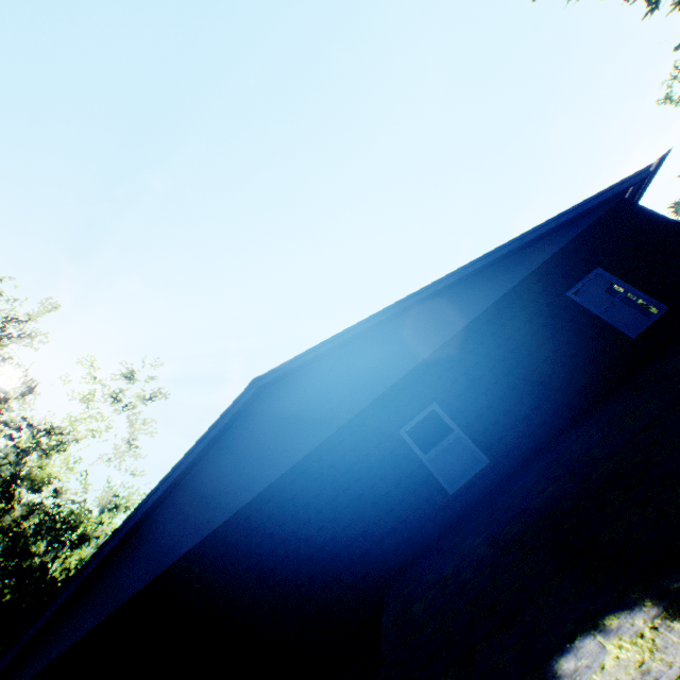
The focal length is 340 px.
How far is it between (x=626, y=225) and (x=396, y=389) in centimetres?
683

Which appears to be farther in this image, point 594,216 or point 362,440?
point 594,216

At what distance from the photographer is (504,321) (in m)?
8.02

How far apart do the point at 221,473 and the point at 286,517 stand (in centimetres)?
202

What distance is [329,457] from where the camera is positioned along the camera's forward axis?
7.74 m

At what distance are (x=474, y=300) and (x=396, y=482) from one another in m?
4.72

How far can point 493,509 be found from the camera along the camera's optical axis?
592 cm

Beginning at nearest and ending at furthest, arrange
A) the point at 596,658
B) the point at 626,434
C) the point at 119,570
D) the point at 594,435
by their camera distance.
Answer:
the point at 596,658 → the point at 626,434 → the point at 594,435 → the point at 119,570

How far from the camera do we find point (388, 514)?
6.91 meters

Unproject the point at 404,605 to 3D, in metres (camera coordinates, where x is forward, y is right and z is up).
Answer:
(5.14, 0.97, -4.01)

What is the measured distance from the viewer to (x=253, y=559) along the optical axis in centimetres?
724

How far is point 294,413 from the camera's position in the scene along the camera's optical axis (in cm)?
845

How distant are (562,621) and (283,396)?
688 cm

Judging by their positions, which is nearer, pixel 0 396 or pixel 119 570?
pixel 119 570

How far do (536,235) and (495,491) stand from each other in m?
5.93

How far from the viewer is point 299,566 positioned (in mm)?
6945

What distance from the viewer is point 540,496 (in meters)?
5.00

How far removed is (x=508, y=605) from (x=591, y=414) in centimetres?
463

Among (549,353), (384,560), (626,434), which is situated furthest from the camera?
(549,353)

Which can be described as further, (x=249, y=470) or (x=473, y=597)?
(x=249, y=470)

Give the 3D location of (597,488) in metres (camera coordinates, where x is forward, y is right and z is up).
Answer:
(4.07, 3.08, -1.77)

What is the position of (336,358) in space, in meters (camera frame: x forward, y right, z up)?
(8.80, -0.10, -0.48)

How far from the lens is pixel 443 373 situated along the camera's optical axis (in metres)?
7.87
